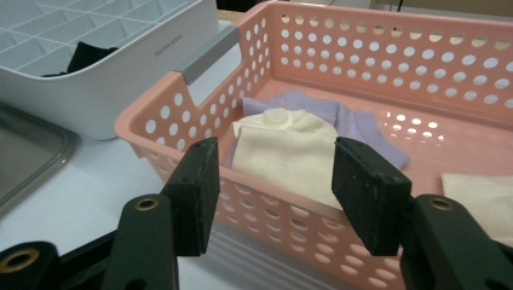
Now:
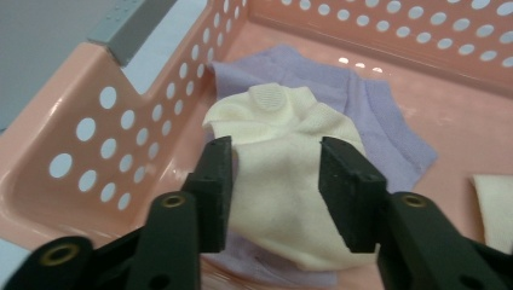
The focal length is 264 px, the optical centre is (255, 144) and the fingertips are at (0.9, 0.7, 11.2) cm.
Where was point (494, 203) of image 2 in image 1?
[458, 194]
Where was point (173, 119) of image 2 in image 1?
[213, 129]
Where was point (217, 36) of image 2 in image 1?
[246, 83]
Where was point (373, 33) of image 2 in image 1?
[360, 81]
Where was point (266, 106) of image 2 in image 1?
[274, 120]
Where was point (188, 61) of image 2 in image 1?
[225, 93]
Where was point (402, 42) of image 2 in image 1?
[384, 87]
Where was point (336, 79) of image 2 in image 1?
[328, 107]
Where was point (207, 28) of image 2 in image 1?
[239, 76]
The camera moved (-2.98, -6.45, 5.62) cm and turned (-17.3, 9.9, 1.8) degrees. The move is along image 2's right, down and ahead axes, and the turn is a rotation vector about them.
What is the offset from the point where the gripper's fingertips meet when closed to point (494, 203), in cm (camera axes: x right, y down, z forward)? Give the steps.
Match in image 1: (458, 194)
Lens distortion: small
Corrected for the turn = (458, 194) rotated by (17.3, -9.9, -1.8) degrees = (392, 107)
Parallax in x = 392 − 494 = -102 px
Pixels from centre = 392 − 255 = 137 px
Depth = (focal length × move right − pixels from centre × move ahead) / parallax = (264 × (-2.98) − 137 × 5.62) / (-102) = (-786.72 − 769.94) / (-102) = -1556.66 / (-102) = 15.3 cm
Right of the camera ≈ 14.0 cm
Down from the camera ≈ 3.5 cm
From the fingertips = (right, down, depth) − fingertips = (14.0, 3.5, 15.3) − (0.9, 0.7, 11.2) = (13.1, 2.8, 4.1) cm
Between the fingers? no
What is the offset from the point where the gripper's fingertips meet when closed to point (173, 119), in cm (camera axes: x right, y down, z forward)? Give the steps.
Match in image 1: (213, 129)
Lens distortion: small
Corrected for the turn = (213, 129) rotated by (17.3, -9.9, -1.8) degrees = (158, 44)
Parallax in y = 44 − 119 = -75 px
Pixels from centre = 44 − 144 = -100 px
Depth = (focal length × move down − pixels from centre × move ahead) / parallax = (264 × (-6.45) − (-100) × 5.62) / (-75) = (-1702.8 − (-562)) / (-75) = -1140.8 / (-75) = 15.2 cm
Right of the camera = (x − centre x) × depth / focal length = (173 − 255) × 15.2 / 264 = -4.7 cm
Down from the camera = (y − centre y) × depth / focal length = (119 − 144) × 15.2 / 264 = -1.4 cm
From the fingertips = (right, down, depth) − fingertips = (-4.7, -1.4, 15.2) − (0.9, 0.7, 11.2) = (-5.6, -2.1, 4.0) cm
Between the fingers? no
